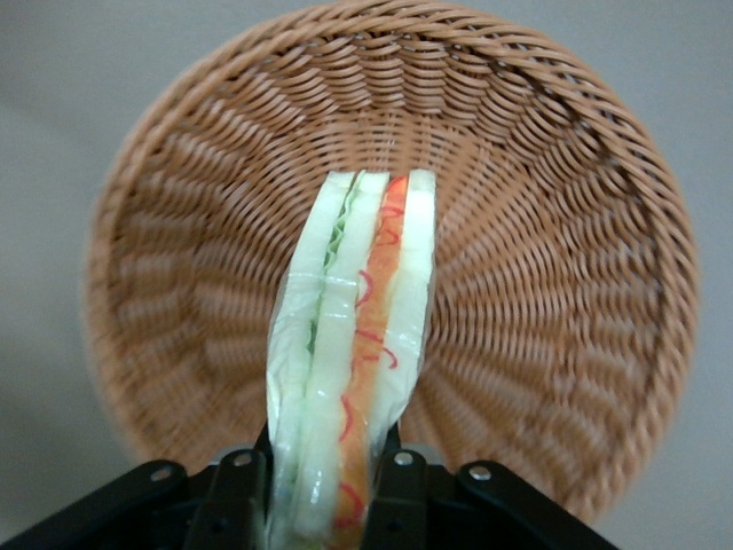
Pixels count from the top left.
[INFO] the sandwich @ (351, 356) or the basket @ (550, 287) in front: The sandwich.
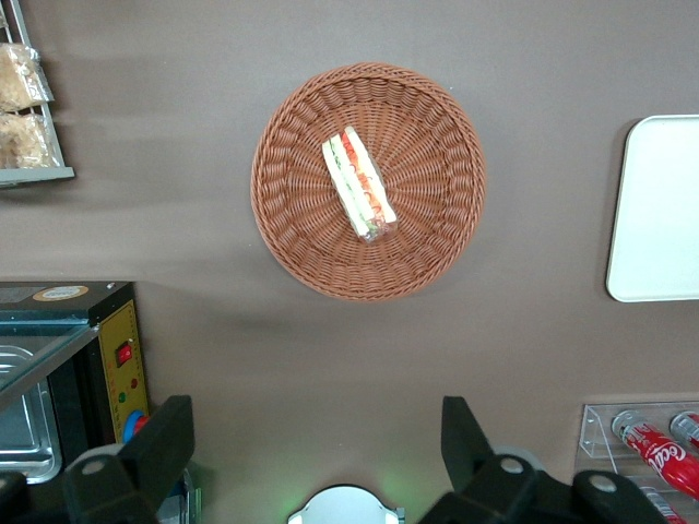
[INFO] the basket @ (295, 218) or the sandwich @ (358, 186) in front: The sandwich.
